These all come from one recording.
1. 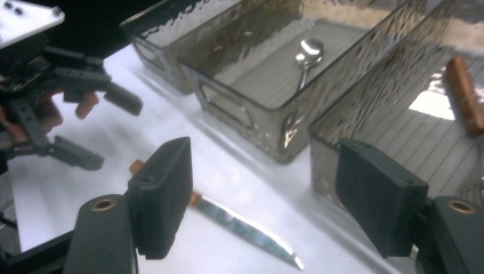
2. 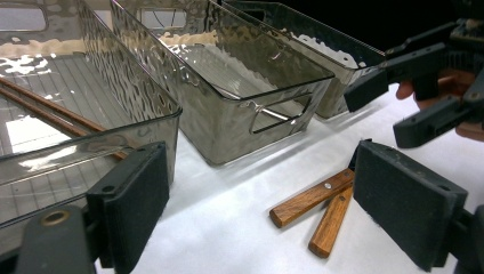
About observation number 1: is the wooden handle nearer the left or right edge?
right
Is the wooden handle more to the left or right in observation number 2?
right
